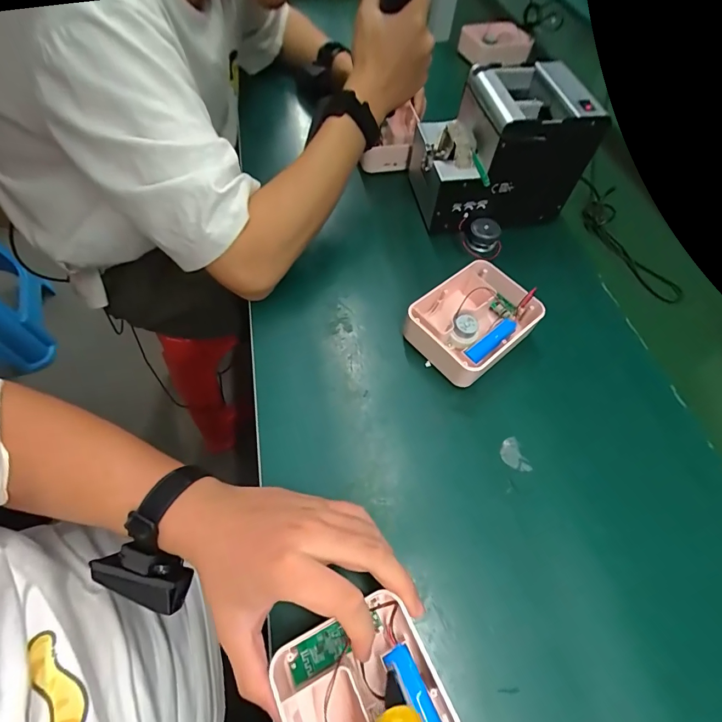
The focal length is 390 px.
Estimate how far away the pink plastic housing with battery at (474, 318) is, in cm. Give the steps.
Endpoints: (429, 363), (512, 279)
Real size: about 12.9 cm
Apparent size = sqrt((512 - 429)^2 + (363 - 279)^2) = 118 px
Distance = focal length * real size / apparent size = 390 * 12.9 / 118 = 42.6 cm
